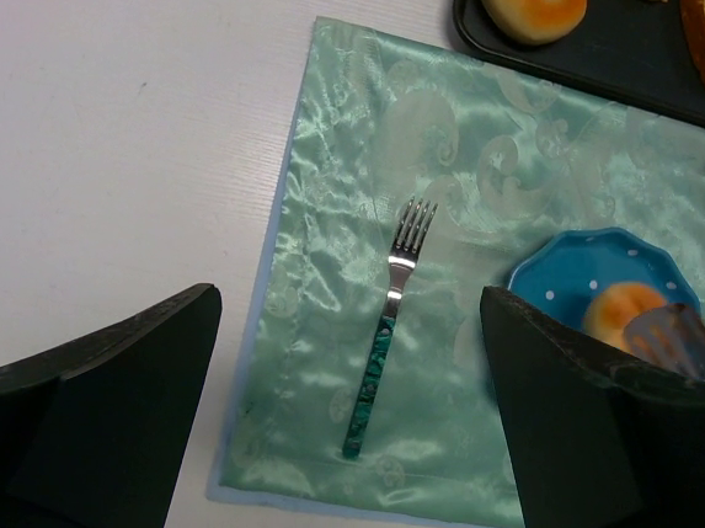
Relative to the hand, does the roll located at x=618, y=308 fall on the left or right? right
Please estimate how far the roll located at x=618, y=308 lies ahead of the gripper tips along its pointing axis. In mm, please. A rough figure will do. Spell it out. one hundred five millimetres
